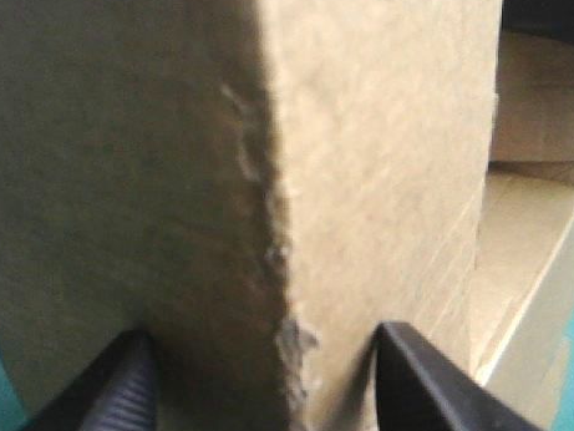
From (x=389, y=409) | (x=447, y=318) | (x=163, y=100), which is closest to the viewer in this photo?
(x=163, y=100)

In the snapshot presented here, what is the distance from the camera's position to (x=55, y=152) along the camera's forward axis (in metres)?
0.104

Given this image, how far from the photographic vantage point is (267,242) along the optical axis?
8.3cm

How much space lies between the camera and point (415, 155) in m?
0.120

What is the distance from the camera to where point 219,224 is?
0.283ft

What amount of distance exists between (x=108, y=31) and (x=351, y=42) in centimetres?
3.3

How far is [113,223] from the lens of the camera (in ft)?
0.341

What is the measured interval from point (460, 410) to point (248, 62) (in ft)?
0.178

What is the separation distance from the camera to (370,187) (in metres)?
0.104

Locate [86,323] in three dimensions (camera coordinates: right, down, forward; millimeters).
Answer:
(-44, 23, 133)

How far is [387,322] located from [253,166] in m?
0.061

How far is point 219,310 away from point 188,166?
25 millimetres

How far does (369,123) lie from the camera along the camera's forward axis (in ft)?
0.320

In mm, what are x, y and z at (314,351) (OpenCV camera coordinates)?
(4, 22, 98)

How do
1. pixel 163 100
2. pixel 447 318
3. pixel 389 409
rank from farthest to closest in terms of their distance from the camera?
pixel 447 318 > pixel 389 409 > pixel 163 100

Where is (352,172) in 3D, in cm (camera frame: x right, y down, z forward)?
(1.0, -0.7, 9.6)

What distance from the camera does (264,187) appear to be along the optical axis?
7.8cm

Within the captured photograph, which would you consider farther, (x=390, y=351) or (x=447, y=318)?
(x=447, y=318)

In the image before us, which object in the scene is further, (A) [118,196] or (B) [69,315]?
(B) [69,315]

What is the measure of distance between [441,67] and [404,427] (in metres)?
0.068

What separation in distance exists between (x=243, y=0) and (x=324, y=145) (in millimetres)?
26

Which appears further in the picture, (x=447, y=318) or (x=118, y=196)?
(x=447, y=318)

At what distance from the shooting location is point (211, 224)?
88 mm
